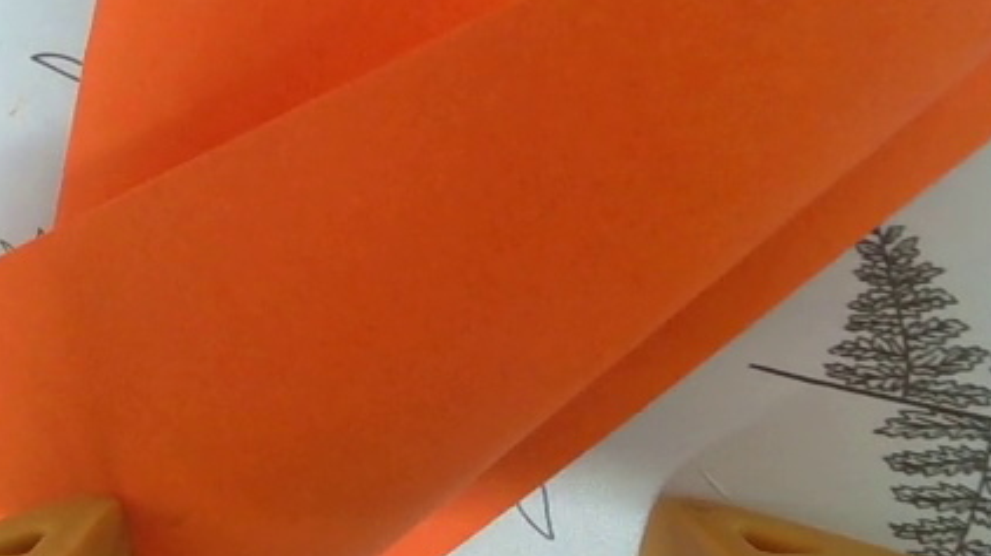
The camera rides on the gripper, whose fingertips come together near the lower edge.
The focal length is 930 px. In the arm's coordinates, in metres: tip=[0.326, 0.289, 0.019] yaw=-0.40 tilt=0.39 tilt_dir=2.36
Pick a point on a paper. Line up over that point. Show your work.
Paper: at (555, 141)
Going straight down, the gripper lands at: (393, 541)
Offset right in the picture ≈ 0.015 m
Offset up in the picture ≈ 0.043 m
Picture right, in the arm's axes = (cos(yaw), sin(yaw)) = (cos(-0.40), sin(-0.40)) = (0.921, -0.389)
Picture up, in the arm's axes = (-sin(yaw), cos(yaw)) = (0.389, 0.921)
Move = offset right · picture right + offset up · picture up = 0.015 · (0.921, -0.389) + 0.043 · (0.389, 0.921) = (0.031, 0.034) m
New position = tip + move = (0.326, 0.289) + (0.031, 0.034) = (0.357, 0.323) m
Length of the move = √(0.031² + 0.034²) = 0.046 m
Lined up already (within 0.02 m)? 0.046 ≥ 0.02, so no
